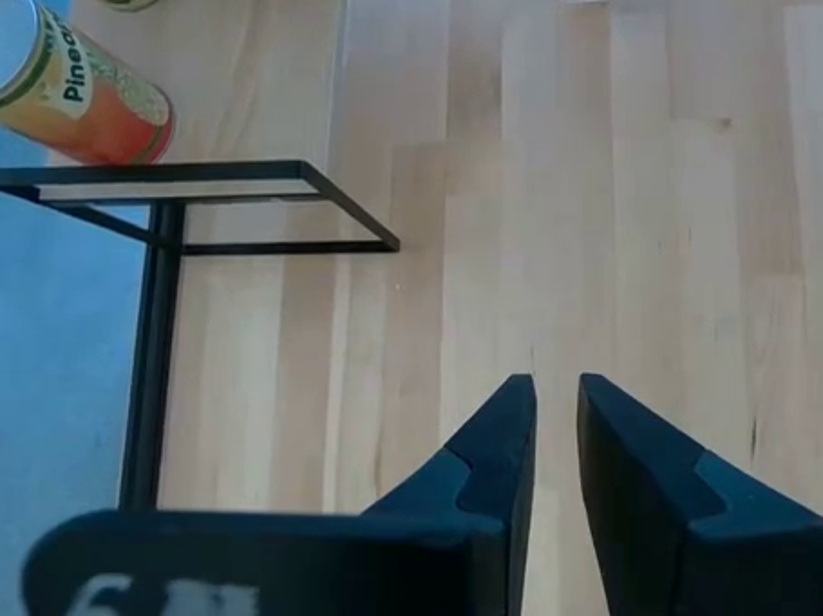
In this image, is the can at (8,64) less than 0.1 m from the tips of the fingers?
No.
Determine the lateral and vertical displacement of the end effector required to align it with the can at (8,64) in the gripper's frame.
Left: 0.250 m, up: 0.066 m.
